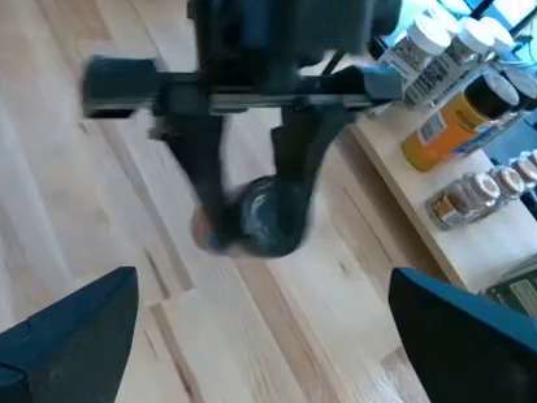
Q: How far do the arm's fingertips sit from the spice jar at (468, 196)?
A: About 37.3 centimetres.
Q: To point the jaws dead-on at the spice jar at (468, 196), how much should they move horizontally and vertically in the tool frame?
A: 22.4 centimetres to the right, 7.3 centimetres down.
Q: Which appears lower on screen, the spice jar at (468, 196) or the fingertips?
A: The fingertips.
